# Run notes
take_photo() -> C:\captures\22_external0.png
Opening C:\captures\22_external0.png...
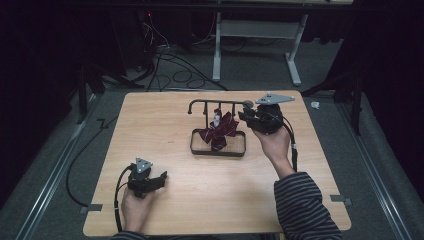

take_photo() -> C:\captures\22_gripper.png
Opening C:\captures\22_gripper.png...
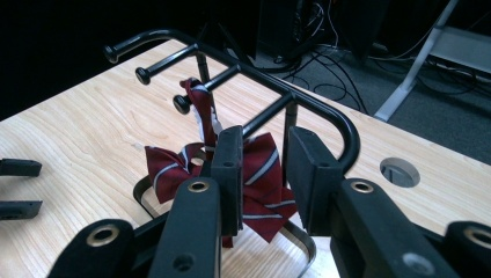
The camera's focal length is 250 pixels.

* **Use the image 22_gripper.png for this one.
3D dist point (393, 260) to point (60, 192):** 0.39 metres
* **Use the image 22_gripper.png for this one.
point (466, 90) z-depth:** 1.46 metres
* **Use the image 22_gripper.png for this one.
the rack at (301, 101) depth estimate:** 0.14 metres
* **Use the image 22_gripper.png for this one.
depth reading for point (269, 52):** 1.69 metres
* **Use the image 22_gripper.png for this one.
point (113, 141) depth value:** 0.38 metres
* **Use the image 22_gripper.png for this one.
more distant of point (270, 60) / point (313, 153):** point (270, 60)
